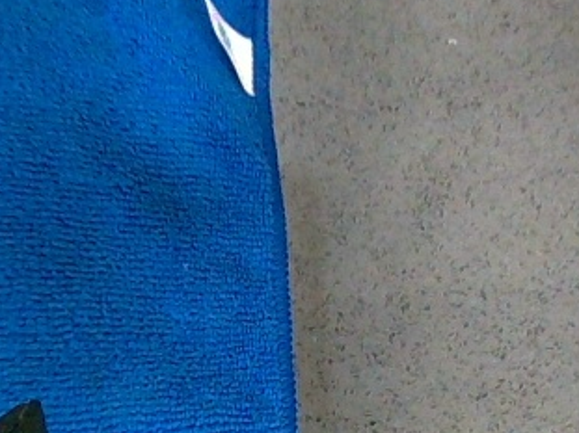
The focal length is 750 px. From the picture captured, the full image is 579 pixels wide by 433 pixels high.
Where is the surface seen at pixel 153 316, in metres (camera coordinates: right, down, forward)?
(-0.037, 0.028, 0.201)

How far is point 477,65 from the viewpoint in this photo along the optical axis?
376 millimetres

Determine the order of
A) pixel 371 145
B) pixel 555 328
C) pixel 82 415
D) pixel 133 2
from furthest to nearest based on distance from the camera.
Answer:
pixel 371 145 > pixel 555 328 > pixel 133 2 > pixel 82 415

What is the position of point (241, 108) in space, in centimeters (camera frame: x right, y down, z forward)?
(-1.5, -3.3, 23.3)

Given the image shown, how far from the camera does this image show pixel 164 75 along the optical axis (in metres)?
0.223

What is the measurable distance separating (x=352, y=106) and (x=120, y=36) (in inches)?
6.65

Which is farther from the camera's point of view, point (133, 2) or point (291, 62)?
point (291, 62)

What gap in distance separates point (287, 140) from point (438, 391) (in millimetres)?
138

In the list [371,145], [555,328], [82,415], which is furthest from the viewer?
[371,145]

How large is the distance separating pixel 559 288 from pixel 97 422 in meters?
0.235

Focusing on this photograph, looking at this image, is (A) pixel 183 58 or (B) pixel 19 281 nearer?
(B) pixel 19 281

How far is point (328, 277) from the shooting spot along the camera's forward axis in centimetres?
34.4

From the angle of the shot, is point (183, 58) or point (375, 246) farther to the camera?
point (375, 246)

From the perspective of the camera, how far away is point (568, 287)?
0.343 meters

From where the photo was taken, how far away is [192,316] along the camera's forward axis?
20.7 cm

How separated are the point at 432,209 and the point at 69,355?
21.2 centimetres

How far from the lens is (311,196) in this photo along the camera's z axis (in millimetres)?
356

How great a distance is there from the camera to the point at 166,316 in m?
0.204

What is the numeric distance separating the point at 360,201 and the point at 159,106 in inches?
6.07

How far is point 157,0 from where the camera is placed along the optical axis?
23.0 centimetres

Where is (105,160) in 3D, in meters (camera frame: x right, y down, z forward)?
(-0.051, -0.015, 0.207)

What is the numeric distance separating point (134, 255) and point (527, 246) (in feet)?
0.694

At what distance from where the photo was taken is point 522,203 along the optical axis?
35.5 cm
